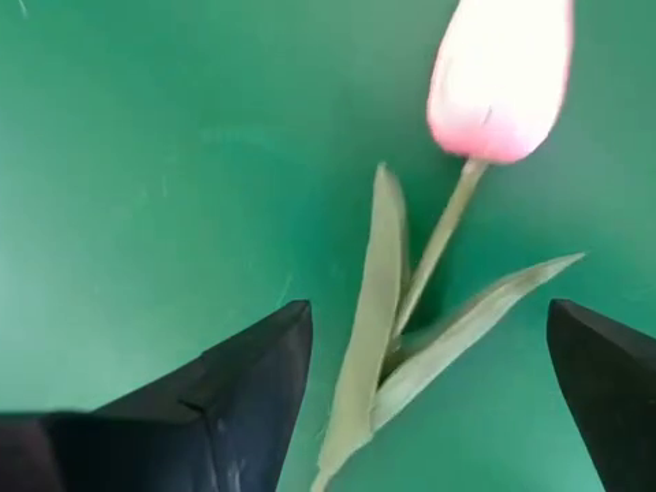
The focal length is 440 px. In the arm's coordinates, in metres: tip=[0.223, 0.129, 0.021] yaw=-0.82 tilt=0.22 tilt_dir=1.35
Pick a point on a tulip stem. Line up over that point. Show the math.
Tulip stem: at (474, 166)
Spot straight below the gripper: (438, 289)
Error right in the image ≈ 0.009 m
Error up in the image ≈ 0.036 m
Image right, in the arm's axes = (cos(yaw), sin(yaw)) = (cos(-0.82), sin(-0.82)) = (0.682, -0.731)
Image up, in the arm's axes = (-sin(yaw), cos(yaw)) = (0.731, 0.682)
Move = error right × image right + error up × image up = 0.009 × (0.682, -0.731) + 0.036 × (0.731, 0.682) = (0.032, 0.018) m
New position = tip + move = (0.223, 0.129) + (0.032, 0.018) = (0.255, 0.147) m
Length of the move = √(0.032² + 0.018²) = 0.037 m
Lined up before moving (within 0.02 m)? 0.037 ≥ 0.02, so no
